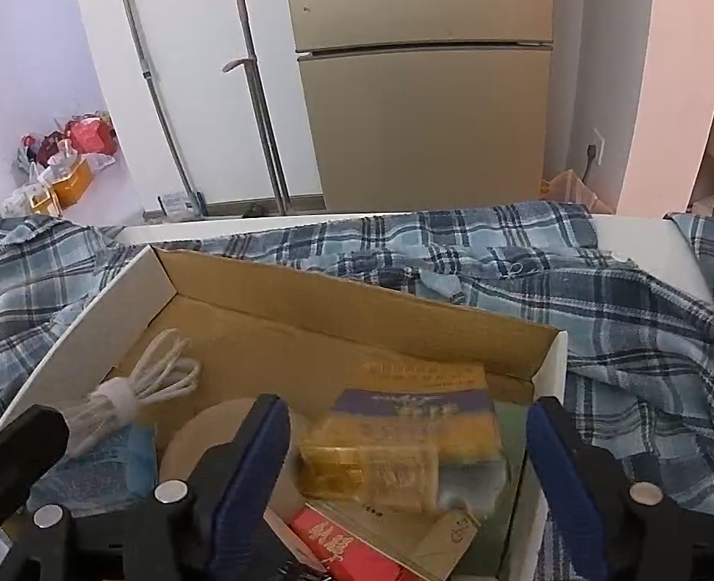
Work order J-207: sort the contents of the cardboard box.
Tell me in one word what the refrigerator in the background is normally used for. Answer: Cooling
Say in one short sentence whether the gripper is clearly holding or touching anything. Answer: The gripper's fingers are open on either side of a packet, with no clear contact visible.
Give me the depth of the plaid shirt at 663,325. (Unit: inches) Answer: 7.3 in.
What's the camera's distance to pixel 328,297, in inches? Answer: 8.9 in.
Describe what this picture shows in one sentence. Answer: A robot gripper is over an open cardboard box of assorted items, including a bundled white cord and a blurred yellow packet, with blue plaid cloth around the box and a refrigerator behind it.
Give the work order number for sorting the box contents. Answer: Work order J-207
